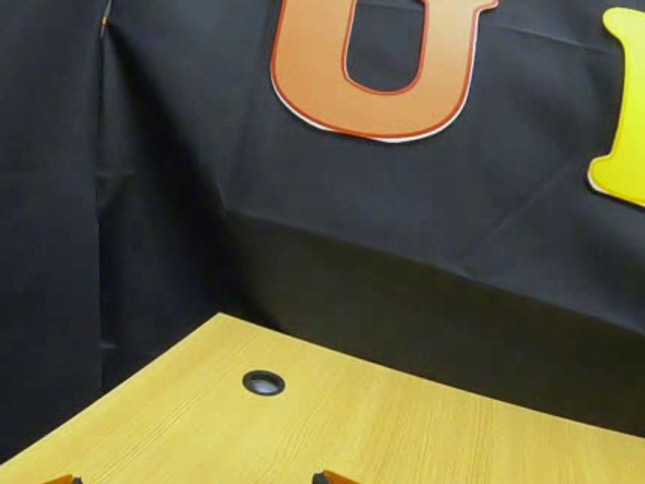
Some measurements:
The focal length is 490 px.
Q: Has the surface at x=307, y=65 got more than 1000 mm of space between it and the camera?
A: no
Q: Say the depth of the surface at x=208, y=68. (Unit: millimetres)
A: 655
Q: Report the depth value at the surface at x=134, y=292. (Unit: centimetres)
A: 79.8
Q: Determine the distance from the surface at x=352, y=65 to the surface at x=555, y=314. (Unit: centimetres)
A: 46.0
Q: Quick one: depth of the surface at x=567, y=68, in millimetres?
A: 533
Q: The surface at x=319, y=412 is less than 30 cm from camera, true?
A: no
